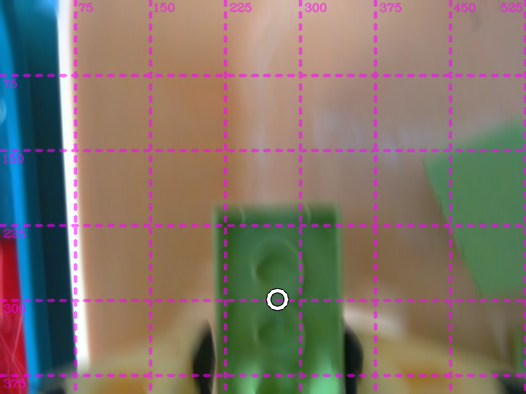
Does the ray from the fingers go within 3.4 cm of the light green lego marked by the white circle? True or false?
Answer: True
